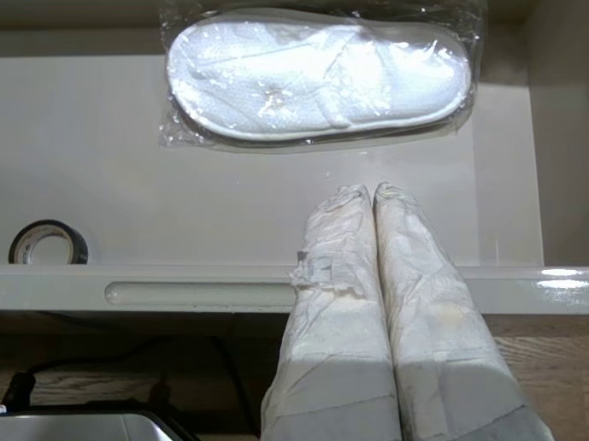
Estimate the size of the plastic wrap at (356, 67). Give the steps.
Physical span ≈ 28.4 cm
Edge pixels: (166, 71), (478, 66)
Apparent span = sqrt((478 - 166)^2 + (71 - 66)^2) = 312 px
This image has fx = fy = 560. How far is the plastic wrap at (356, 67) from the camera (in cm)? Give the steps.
Distance = focal length * physical span / apparent span = 560 * 28.4 / 312 = 51.0 cm
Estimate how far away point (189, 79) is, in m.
0.502
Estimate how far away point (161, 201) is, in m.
0.507
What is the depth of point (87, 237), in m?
0.499
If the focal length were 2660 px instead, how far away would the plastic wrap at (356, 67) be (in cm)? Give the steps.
Distance = focal length * physical span / apparent span = 2660 * 28.4 / 312 = 242.1 cm
